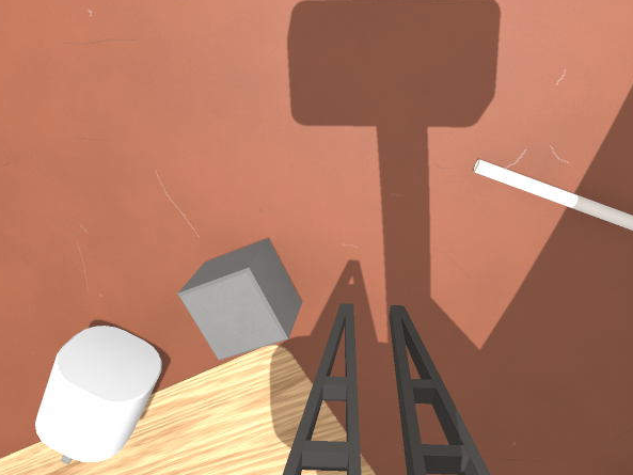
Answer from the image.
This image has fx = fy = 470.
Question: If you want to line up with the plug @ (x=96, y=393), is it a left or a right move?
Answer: Left

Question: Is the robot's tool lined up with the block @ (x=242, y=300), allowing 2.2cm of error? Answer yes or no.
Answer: No

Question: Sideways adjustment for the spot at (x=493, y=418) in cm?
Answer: Right: 6.2cm

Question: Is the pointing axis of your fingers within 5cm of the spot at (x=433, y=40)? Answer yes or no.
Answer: No

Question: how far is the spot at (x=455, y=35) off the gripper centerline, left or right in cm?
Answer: Right: 2.8cm

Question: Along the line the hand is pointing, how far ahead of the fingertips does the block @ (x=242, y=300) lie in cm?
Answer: 2.0cm

